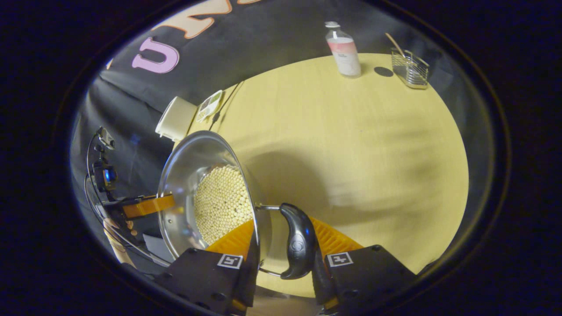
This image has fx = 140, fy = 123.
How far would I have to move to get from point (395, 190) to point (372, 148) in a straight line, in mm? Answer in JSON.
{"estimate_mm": 93}
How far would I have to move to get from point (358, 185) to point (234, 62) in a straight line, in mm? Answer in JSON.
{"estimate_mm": 585}
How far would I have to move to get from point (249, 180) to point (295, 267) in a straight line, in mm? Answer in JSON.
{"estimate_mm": 99}
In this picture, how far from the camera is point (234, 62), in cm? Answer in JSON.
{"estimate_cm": 38.3}
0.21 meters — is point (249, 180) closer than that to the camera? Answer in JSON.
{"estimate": true}
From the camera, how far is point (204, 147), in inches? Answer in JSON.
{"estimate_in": 8.3}
